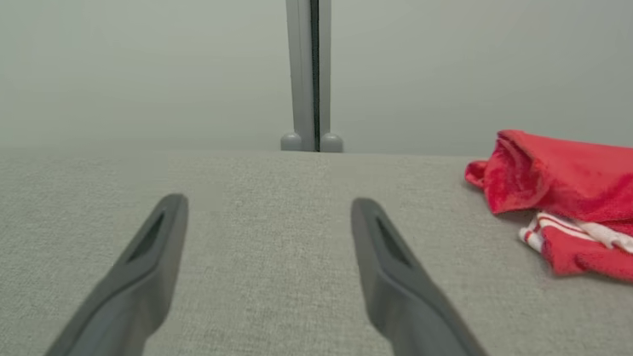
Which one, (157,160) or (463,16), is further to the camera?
(463,16)

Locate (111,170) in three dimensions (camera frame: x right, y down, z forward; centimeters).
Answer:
(-21.3, -0.8, 41.2)

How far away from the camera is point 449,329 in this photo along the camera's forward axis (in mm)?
73

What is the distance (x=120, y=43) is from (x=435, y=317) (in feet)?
2.443

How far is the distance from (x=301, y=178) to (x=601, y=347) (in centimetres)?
24.6

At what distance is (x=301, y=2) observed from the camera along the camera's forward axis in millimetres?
617

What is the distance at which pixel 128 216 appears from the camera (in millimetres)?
334

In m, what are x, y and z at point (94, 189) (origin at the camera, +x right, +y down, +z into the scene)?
(-0.211, 0.011, 0.376)

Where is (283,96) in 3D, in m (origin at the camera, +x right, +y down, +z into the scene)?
(-0.057, -0.137, 0.698)

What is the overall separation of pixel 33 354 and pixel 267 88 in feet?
1.772

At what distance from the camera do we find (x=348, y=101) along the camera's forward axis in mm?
689

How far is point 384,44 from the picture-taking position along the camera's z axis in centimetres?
63.3

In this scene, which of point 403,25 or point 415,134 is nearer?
point 403,25

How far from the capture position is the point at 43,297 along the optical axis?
25.8 centimetres

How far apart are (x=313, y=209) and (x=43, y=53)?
2.187 ft

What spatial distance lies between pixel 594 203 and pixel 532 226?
0.041 meters

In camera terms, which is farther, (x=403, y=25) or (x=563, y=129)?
(x=563, y=129)

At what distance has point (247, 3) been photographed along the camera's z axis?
0.623 meters

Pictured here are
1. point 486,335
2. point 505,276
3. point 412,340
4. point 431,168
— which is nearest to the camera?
point 412,340

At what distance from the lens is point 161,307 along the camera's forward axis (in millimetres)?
80

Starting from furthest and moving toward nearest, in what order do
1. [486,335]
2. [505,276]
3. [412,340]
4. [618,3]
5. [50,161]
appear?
[618,3] → [50,161] → [505,276] → [486,335] → [412,340]

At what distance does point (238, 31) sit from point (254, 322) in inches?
20.44

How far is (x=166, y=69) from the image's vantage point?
695mm
